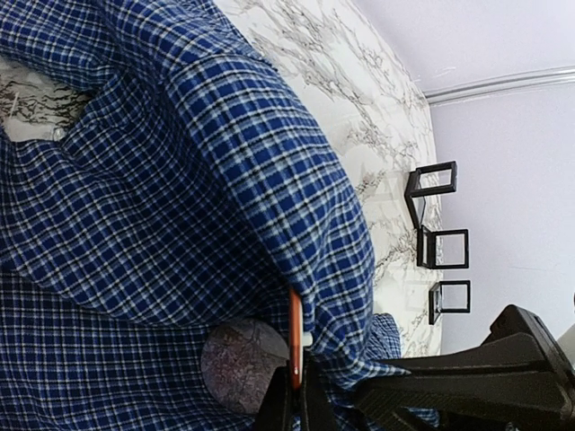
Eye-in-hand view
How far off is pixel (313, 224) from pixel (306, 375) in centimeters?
Approximately 4.5 centimetres
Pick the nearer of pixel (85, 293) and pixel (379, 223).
Pixel (85, 293)
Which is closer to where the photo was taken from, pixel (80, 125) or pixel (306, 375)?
Pixel (306, 375)
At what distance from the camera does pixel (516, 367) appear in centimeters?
Approximately 8.3 centimetres
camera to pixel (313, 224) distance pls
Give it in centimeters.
Approximately 8.4 centimetres
